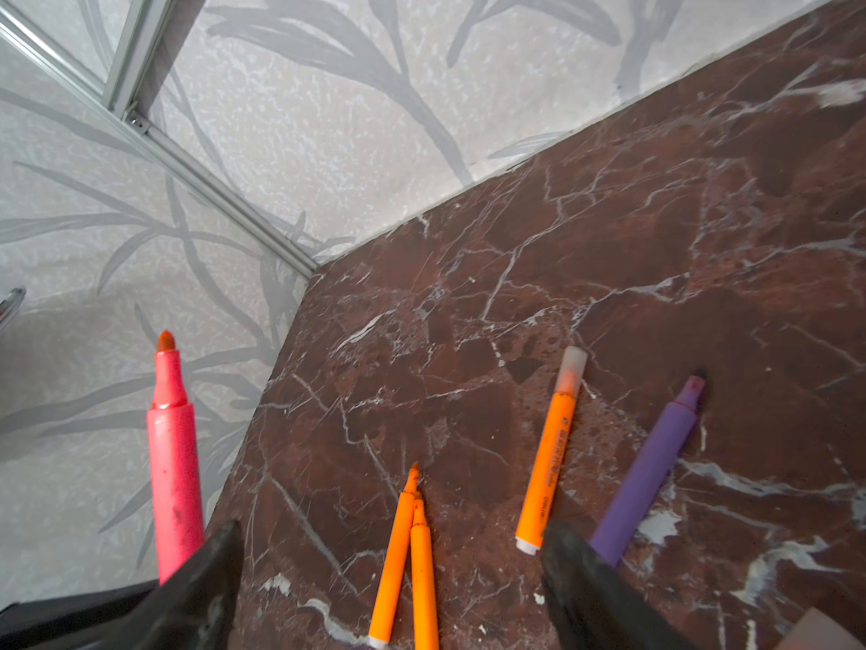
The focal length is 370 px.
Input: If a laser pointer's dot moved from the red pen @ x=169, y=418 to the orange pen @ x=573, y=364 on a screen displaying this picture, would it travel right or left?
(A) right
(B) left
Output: A
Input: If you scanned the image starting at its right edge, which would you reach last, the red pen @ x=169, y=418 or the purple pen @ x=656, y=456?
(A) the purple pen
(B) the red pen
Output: B
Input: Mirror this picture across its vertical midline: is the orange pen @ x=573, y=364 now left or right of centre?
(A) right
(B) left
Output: B
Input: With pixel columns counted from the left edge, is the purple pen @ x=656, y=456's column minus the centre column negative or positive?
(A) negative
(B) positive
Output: B
